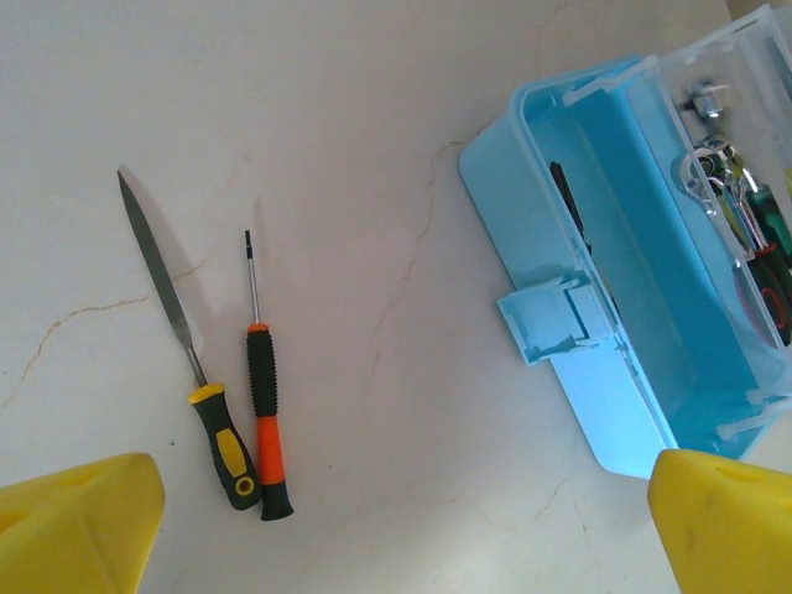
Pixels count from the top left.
Laterally, the orange-and-black screwdriver at 260,339 lies away from the gripper tips by 7.1 cm to the left.
The orange-and-black screwdriver at 260,339 appears at a camera distance of 24.5 cm.
